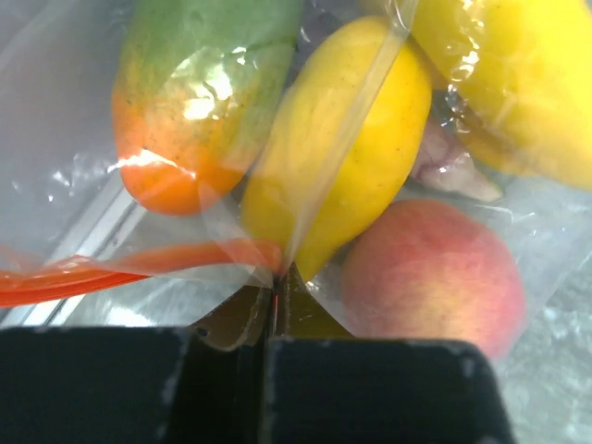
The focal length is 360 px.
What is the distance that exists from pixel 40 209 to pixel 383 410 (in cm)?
19.8

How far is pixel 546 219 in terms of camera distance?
0.218m

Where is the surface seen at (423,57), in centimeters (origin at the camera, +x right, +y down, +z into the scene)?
(4.9, -6.4, 13.7)

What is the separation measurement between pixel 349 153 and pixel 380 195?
0.022 m

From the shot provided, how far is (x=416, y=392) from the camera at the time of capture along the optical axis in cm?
3.0

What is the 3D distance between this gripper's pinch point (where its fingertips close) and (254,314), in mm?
61

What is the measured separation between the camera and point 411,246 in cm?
15.9

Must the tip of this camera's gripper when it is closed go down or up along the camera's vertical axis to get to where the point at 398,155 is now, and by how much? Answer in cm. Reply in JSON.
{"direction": "up", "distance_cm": 4.4}

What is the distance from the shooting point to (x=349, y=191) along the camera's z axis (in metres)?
0.143

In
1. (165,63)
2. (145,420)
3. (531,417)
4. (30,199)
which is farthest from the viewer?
(531,417)

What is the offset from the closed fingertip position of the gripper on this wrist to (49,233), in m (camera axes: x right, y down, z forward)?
(-0.117, -0.013, 0.030)

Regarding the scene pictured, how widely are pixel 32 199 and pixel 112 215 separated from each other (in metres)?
0.036

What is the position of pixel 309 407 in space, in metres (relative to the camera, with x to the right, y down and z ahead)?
(0.001, 0.015, 0.030)

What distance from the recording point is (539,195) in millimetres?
218

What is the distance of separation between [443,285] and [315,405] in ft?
0.443

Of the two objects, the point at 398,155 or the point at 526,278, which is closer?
the point at 398,155

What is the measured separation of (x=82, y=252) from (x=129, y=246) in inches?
0.98

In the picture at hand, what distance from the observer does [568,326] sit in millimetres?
219

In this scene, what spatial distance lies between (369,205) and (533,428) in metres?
0.185

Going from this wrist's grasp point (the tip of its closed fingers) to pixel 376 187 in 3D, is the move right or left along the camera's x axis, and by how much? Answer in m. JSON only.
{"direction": "right", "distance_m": 0.038}

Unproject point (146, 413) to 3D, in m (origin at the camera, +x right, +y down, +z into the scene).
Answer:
(-0.012, 0.016, 0.030)

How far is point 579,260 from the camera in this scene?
0.724 ft

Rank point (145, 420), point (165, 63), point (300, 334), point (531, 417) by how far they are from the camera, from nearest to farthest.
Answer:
point (145, 420) < point (300, 334) < point (165, 63) < point (531, 417)

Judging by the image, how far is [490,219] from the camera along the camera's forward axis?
0.693 ft

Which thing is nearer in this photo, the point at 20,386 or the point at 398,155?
the point at 20,386

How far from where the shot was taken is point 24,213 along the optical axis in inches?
6.83

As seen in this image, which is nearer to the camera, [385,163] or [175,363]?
[175,363]
